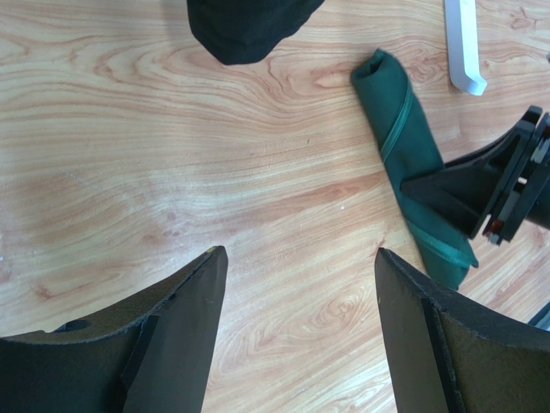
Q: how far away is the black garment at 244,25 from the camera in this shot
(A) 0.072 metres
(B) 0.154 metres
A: B
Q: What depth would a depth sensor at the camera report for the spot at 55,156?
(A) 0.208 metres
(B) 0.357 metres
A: A
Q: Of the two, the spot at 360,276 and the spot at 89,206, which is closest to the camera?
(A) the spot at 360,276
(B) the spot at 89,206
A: B
